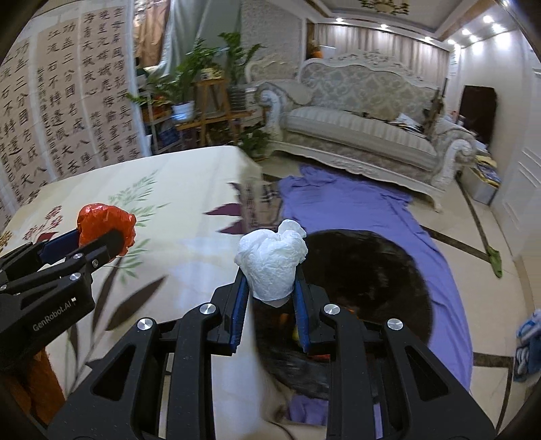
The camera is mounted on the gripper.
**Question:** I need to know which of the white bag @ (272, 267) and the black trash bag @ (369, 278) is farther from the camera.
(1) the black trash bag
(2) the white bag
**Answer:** 1

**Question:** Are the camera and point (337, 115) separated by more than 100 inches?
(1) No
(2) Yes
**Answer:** 1

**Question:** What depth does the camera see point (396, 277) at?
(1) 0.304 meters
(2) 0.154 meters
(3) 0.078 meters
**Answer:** 1

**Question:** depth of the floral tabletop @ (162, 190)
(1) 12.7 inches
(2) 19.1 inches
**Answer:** 1

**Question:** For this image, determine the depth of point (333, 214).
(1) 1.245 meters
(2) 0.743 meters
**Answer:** 1

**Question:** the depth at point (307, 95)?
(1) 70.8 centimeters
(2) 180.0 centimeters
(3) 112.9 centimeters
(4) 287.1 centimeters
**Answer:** 2

